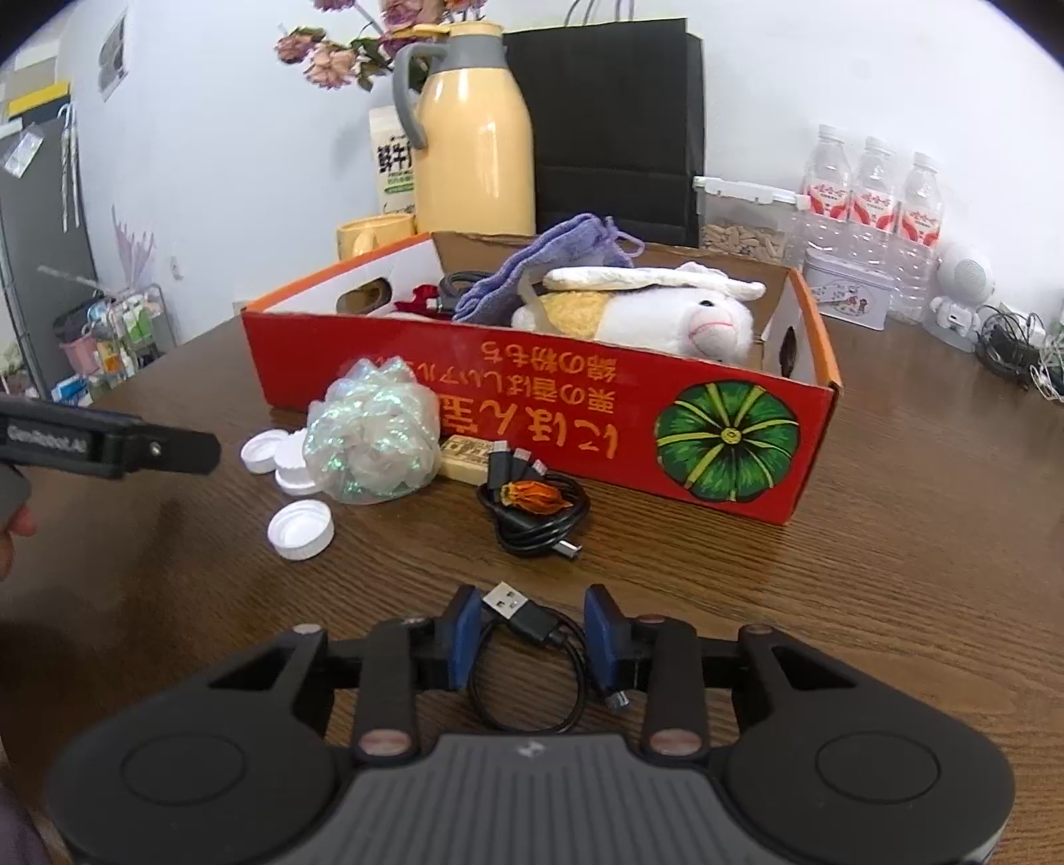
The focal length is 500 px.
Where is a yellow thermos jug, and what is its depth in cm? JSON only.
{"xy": [476, 147], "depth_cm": 43.0}
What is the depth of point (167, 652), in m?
0.154
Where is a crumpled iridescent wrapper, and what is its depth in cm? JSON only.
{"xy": [373, 433], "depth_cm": 19.9}
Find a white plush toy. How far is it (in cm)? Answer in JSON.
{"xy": [672, 313], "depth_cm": 21.1}
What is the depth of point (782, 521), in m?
0.201
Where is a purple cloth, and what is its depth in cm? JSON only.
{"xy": [532, 273], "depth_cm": 23.3}
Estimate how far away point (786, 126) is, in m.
0.448
